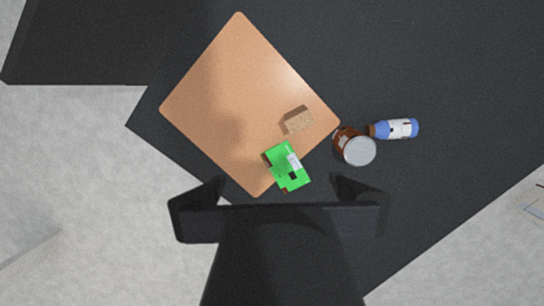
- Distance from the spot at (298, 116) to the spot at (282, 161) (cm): 16.8 cm
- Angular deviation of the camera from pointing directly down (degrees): 18°
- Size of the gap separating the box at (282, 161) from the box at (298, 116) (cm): 3.4 cm
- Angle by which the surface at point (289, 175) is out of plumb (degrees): 90°
